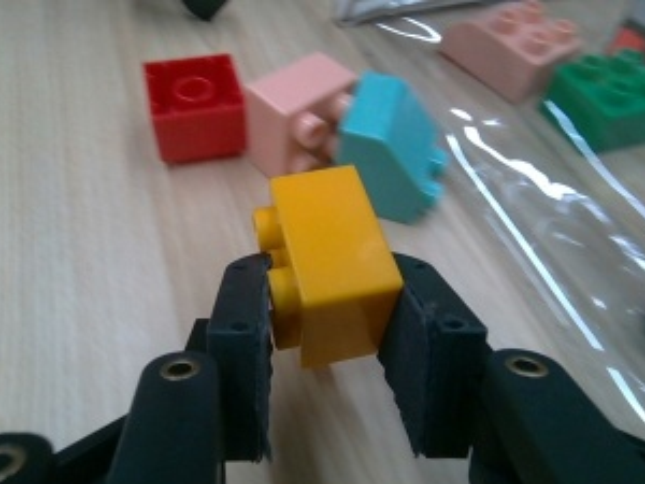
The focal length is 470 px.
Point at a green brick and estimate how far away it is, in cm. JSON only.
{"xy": [622, 97], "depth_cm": 16.2}
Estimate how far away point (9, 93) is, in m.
0.188
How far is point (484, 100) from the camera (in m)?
0.193
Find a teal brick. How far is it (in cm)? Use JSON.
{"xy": [390, 147], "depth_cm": 13.1}
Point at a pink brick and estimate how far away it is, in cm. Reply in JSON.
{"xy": [302, 106], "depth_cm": 13.8}
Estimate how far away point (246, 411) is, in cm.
7.3
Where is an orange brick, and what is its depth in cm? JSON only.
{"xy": [332, 259], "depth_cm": 8.7}
